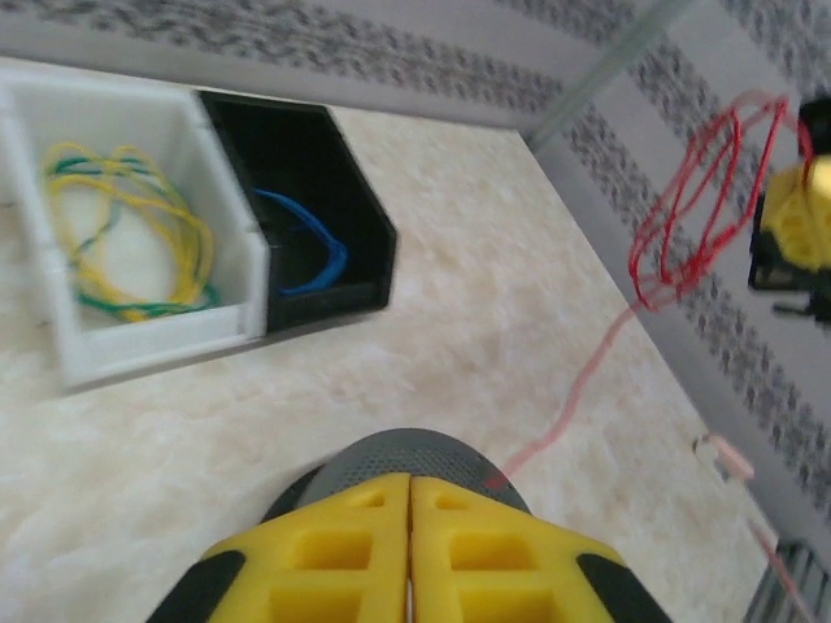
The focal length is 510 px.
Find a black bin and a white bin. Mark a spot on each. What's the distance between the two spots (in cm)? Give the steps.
Black bin: pixel (287, 149), depth ~ 46.0 cm
White bin: pixel (47, 109), depth ~ 31.2 cm
Gap in the image plane ~ 11.7 cm
Depth gap = 46.0 - 31.2 = 14.8 cm
Straight-line distance = sqrt(gap in the image plane**2 + depth gap**2) = sqrt(11.7**2 + 14.8**2) = 18.9 cm
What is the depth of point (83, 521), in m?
0.272
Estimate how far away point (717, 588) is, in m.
0.545
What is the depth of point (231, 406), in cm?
34.9
